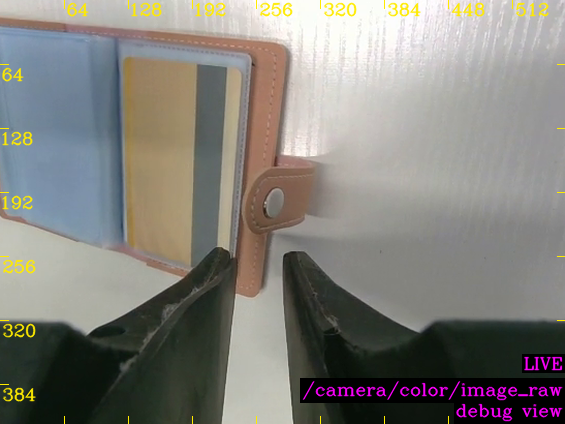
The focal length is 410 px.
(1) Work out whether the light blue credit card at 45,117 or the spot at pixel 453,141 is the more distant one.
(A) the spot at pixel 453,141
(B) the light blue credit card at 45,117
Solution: B
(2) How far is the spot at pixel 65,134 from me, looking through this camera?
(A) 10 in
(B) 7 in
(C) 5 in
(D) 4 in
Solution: B
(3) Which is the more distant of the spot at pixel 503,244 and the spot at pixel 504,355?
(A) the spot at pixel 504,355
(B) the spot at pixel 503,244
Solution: B
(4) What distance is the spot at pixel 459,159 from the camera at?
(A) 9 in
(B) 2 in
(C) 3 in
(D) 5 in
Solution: D
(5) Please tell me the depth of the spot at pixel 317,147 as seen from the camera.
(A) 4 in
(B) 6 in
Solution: B
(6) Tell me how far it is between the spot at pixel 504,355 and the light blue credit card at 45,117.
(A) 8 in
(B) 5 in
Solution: A
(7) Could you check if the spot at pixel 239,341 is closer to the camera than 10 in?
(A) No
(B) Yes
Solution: B
